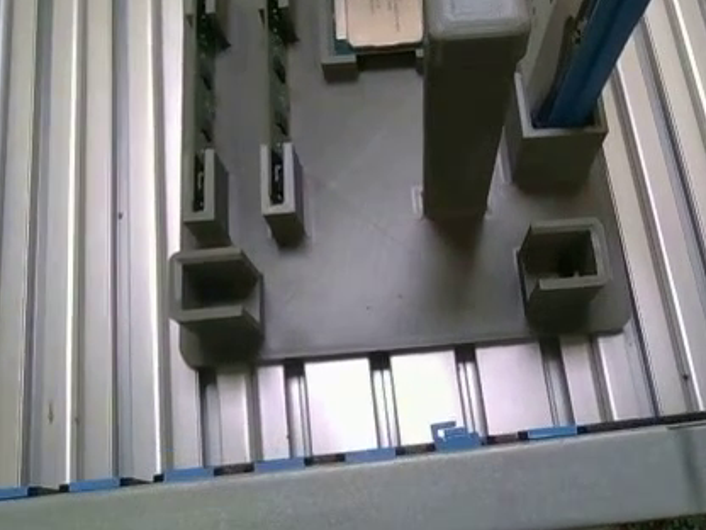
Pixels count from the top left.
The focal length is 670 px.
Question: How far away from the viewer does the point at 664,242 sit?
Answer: 31.5 centimeters.

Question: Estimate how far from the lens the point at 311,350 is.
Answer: 30.6 centimeters.

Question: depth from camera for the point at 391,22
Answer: 35.2 centimeters.

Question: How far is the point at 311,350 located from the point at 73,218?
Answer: 14.0 centimeters.

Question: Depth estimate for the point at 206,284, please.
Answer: 29.8 centimeters.

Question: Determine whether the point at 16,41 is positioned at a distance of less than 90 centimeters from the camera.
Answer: Yes.

